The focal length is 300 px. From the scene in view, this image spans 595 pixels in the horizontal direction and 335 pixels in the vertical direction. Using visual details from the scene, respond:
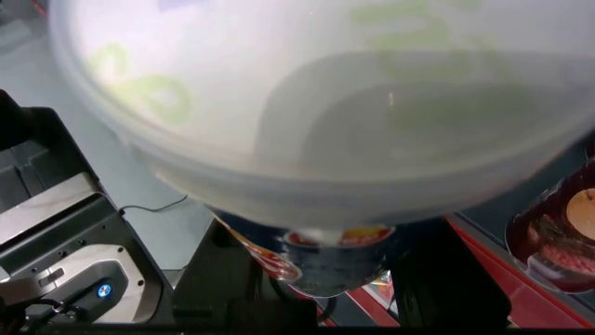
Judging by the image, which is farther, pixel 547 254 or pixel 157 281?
pixel 157 281

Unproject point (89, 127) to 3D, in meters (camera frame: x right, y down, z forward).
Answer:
(-1.032, -0.204, 1.532)

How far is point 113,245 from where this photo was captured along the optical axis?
1.537ft

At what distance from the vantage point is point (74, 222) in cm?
46.1

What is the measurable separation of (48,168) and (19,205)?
2.49 inches

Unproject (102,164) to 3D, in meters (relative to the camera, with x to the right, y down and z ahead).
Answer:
(-0.896, -0.020, 1.421)

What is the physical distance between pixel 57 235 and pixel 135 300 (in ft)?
0.518

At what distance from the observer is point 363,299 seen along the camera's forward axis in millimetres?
622

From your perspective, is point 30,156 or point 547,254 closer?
point 547,254

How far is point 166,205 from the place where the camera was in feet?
4.286

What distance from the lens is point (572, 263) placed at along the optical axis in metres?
0.184

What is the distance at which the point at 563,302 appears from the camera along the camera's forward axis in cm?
20.8

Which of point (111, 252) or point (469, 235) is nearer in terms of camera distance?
point (469, 235)

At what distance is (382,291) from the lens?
0.603 meters

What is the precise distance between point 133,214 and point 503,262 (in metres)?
1.360

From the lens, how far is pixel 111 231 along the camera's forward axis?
0.476 metres

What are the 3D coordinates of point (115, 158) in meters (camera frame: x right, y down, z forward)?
(-0.844, -0.047, 1.436)

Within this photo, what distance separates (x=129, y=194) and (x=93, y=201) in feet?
3.181

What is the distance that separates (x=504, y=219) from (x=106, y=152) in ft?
5.311

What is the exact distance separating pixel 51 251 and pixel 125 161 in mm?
1085

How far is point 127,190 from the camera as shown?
1.346 meters
